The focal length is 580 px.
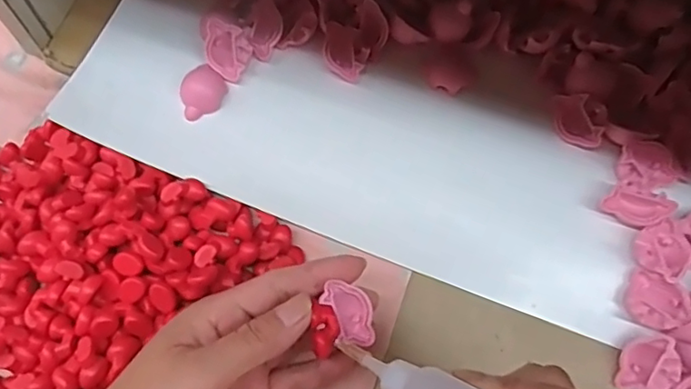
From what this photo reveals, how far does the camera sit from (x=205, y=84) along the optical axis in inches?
14.27

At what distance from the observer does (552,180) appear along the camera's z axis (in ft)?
1.201

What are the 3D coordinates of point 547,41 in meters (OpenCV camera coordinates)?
(0.124, -0.094, 0.371)

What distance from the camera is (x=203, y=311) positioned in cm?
27.2

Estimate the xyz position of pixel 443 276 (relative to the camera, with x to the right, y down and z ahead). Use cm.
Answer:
(5.9, 5.0, 36.1)

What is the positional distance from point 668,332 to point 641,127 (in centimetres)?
12.3

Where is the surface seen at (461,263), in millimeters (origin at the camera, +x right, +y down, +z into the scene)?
(70, 42, 364)

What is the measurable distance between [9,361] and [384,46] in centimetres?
29.0

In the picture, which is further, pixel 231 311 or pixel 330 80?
pixel 330 80

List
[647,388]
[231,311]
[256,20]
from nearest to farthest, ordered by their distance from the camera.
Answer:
[231,311], [647,388], [256,20]

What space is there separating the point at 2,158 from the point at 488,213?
0.304 m

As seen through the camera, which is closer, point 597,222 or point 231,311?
point 231,311

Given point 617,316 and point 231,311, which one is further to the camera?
point 617,316

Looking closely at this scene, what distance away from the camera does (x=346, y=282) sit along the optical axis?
0.953 feet

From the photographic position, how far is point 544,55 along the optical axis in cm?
38.0

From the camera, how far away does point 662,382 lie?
13.27 inches

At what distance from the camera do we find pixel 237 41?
36.4cm

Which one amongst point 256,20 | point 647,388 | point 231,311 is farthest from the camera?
point 256,20

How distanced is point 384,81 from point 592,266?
0.168m

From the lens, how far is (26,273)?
0.322m

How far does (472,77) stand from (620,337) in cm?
17.8

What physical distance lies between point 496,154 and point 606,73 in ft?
0.273

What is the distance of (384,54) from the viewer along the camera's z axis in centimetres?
37.9
